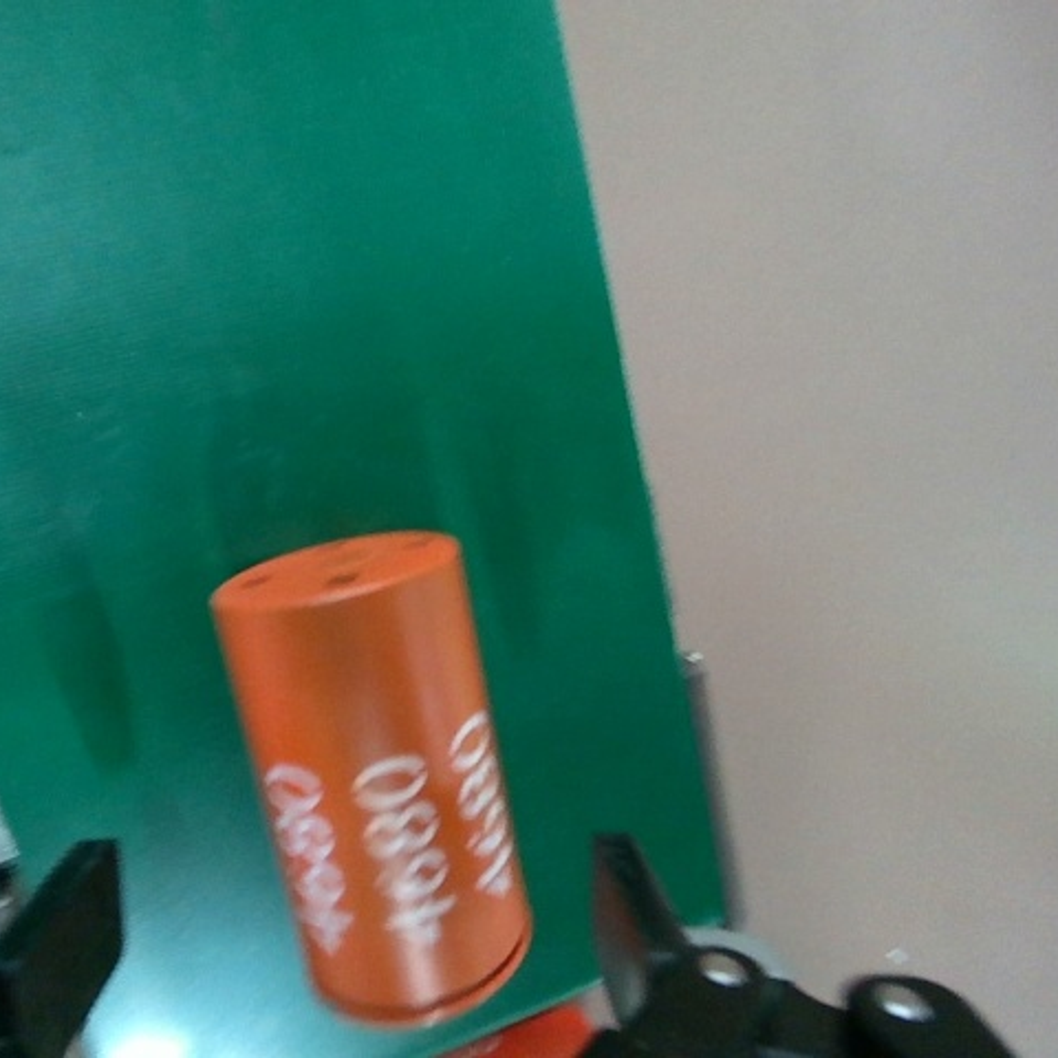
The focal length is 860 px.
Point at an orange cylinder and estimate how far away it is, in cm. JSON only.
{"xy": [375, 772], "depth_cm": 14.1}
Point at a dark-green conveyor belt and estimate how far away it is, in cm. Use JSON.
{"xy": [256, 331], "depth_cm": 16.2}
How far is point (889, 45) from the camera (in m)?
0.265
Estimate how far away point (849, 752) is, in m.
0.302
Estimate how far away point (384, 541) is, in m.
0.166
